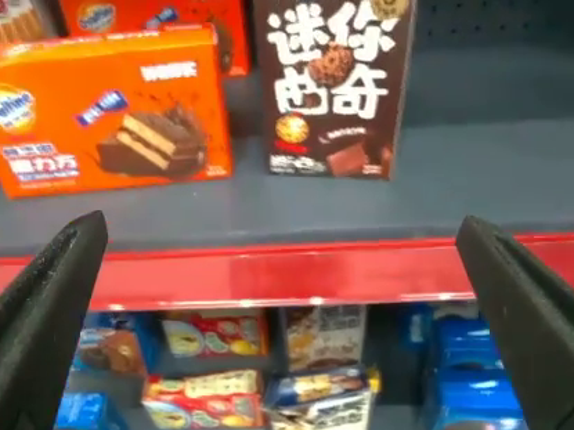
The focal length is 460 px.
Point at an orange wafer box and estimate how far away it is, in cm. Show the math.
Position in the image: (87, 107)
Edges: (79, 38), (95, 189)
Span in pixels = √((95 - 79)² + (189 - 38)²) = 152 px
Real span ≈ 10.3 cm
Depth = focal length · real span / span in pixels = 460 · 10.3 / 152 = 31.2 cm
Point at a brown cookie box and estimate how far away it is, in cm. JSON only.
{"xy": [336, 85], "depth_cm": 28.2}
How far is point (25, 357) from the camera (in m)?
0.080
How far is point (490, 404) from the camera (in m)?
0.492
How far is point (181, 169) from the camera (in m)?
0.334
